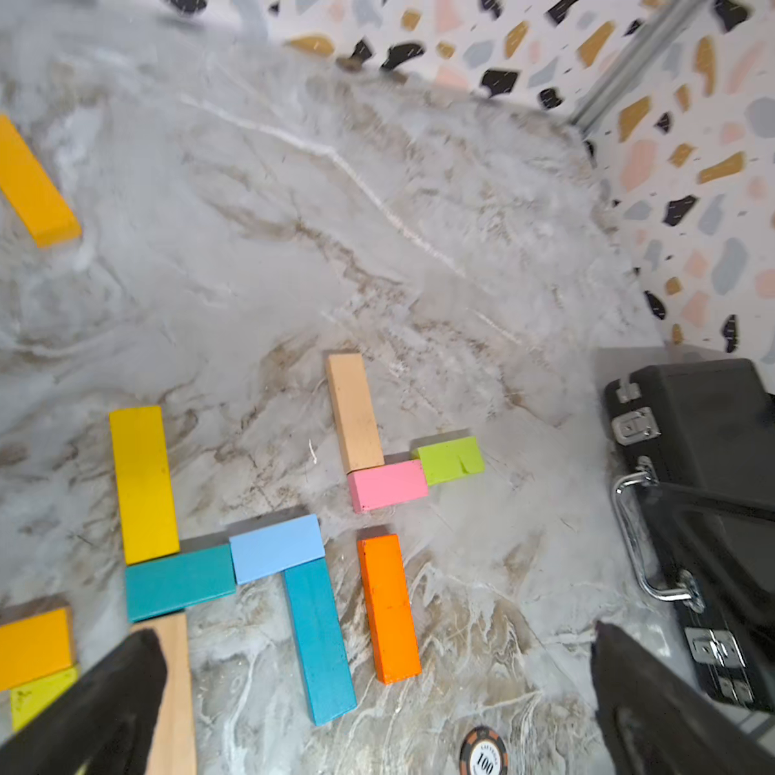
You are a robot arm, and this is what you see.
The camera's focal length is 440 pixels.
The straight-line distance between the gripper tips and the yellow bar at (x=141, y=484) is 22.9 cm.
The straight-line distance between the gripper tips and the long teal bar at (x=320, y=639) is 21.4 cm.
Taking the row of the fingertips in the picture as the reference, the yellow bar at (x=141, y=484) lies above it.
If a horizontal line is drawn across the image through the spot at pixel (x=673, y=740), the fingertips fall above it.
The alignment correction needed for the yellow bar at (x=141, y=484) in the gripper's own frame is 14.6 cm left and 7.7 cm down.
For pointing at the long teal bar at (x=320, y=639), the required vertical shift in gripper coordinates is down.
